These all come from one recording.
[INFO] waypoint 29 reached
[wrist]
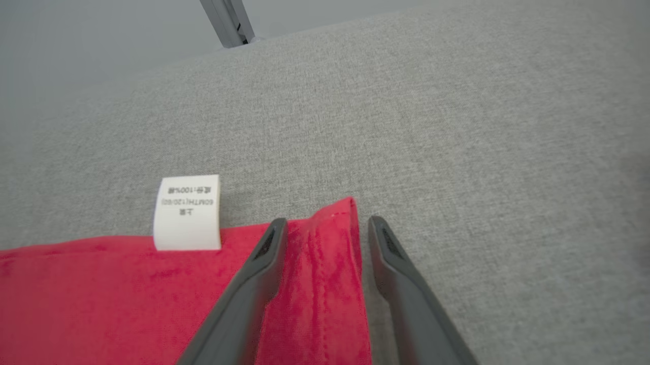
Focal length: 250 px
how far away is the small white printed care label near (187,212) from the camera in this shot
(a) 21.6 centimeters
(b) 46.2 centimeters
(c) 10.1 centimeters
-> c
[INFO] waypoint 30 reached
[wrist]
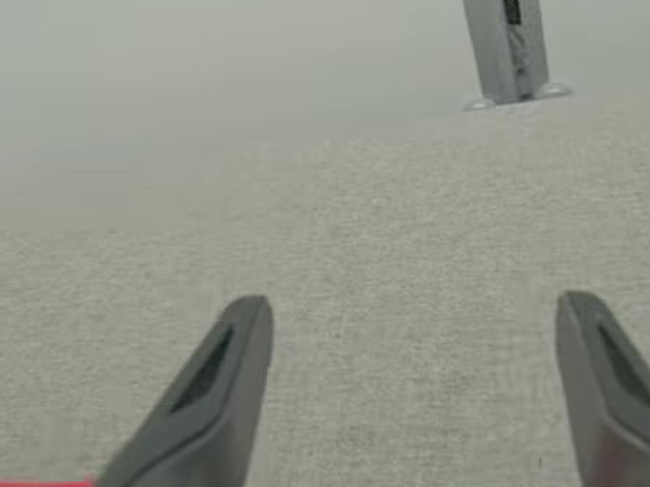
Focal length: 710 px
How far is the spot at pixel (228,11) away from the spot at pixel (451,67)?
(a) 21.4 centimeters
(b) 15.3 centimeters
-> a
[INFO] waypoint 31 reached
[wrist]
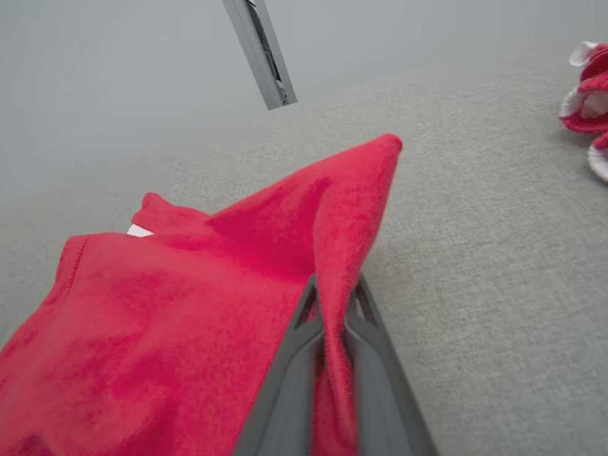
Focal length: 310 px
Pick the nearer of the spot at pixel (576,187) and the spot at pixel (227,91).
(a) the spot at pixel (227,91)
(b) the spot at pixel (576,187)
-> b
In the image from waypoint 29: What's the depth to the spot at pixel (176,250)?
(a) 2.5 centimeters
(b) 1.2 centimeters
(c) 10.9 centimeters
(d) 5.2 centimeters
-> c
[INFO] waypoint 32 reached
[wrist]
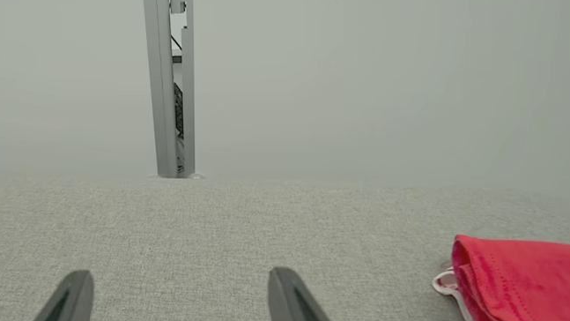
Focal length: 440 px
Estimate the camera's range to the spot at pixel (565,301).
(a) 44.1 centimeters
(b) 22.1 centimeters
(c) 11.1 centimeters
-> b
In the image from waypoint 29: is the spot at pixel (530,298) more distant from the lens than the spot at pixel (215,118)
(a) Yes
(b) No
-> b
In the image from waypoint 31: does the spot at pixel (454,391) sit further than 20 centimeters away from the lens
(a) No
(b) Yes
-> a
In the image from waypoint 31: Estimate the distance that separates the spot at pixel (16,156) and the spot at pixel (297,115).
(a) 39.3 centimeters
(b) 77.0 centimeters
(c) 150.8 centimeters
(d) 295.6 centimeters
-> b
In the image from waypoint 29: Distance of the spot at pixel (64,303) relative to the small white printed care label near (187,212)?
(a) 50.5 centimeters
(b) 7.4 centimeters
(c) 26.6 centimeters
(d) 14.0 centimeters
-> b
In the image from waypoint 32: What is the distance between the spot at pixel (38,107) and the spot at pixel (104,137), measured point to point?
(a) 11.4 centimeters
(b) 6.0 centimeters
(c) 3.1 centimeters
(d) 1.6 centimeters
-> a
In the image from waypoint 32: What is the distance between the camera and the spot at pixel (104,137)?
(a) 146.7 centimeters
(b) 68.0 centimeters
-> b
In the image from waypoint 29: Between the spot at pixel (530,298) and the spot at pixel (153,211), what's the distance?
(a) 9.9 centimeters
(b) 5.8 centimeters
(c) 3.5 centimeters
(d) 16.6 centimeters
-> d
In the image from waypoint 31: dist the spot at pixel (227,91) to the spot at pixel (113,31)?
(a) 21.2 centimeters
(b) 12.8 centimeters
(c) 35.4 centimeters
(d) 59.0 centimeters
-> a
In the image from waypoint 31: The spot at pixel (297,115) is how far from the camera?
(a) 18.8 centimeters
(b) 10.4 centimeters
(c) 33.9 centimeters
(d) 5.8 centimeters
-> c
